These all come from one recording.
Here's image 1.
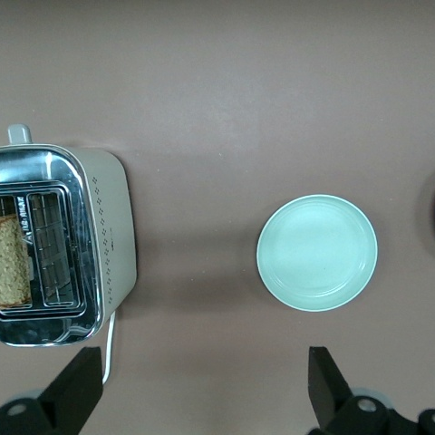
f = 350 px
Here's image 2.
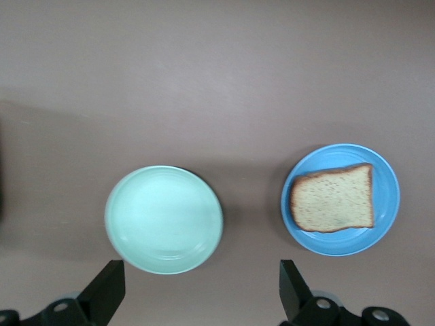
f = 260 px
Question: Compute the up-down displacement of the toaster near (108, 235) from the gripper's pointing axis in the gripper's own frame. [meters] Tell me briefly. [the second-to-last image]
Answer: I'd say 0.017 meters up.

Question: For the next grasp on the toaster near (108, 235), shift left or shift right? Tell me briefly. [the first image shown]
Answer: That's left.

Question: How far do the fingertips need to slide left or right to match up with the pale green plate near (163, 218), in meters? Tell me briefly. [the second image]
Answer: 0.092 meters left or so.

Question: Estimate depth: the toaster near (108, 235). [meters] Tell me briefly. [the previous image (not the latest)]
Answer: Somewhere near 0.463 meters.

